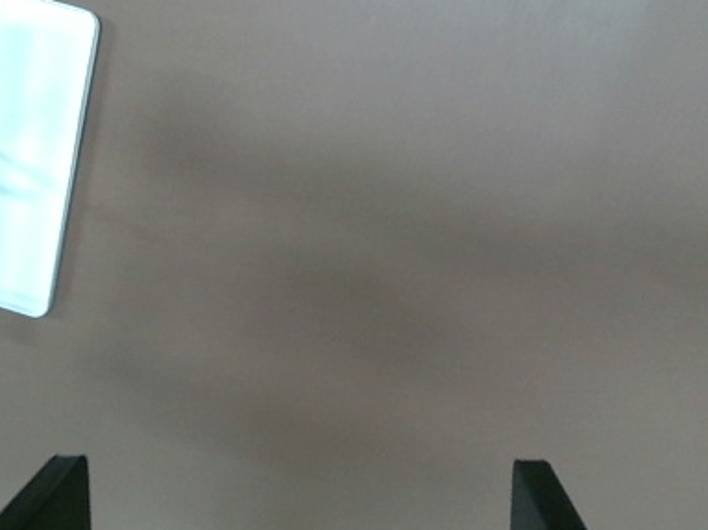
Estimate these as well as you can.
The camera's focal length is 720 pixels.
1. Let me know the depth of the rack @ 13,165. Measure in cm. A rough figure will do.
53
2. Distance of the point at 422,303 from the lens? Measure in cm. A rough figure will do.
54
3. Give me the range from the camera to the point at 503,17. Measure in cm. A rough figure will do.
47
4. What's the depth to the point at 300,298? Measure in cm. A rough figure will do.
54
